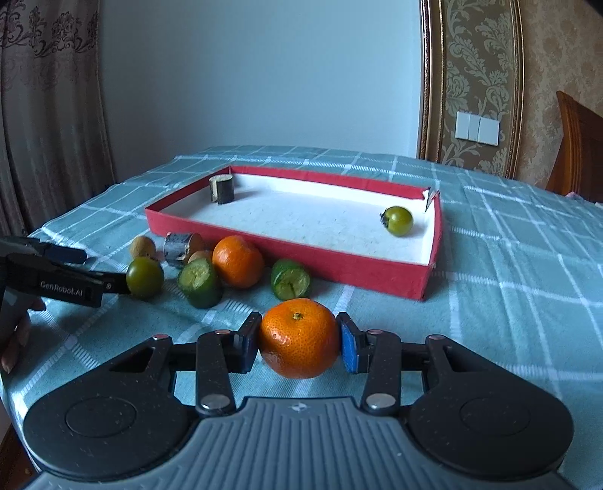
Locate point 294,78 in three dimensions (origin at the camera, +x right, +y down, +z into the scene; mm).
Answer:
(-17, -560, 796)

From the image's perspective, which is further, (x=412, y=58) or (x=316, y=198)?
(x=412, y=58)

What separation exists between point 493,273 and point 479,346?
10.8 cm

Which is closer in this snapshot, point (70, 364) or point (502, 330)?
point (70, 364)

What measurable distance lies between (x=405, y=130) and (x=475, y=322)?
825 millimetres

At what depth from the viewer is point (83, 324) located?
7.12 inches

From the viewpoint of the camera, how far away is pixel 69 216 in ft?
1.30

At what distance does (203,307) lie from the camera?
0.20m

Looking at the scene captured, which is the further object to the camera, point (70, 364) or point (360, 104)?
point (360, 104)

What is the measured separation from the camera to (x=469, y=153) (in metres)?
0.77

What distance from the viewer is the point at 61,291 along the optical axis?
0.14 m

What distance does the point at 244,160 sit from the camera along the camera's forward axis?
23.87 inches

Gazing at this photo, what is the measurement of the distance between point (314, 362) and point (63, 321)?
22.9 centimetres

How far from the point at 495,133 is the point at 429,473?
1017 millimetres

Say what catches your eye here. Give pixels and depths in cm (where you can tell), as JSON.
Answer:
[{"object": "curtain", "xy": [49, 113]}, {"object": "dark cut cylinder", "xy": [222, 189], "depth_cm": 36.7}, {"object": "red tray", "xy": [351, 270], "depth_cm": 21.7}, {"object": "small green tomato", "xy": [398, 221], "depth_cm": 27.8}, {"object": "orange mandarin", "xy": [299, 338], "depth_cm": 11.1}]

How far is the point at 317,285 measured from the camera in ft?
0.76

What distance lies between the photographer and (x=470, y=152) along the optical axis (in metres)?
0.76

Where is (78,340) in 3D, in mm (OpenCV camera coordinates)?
(-176, 72, 166)
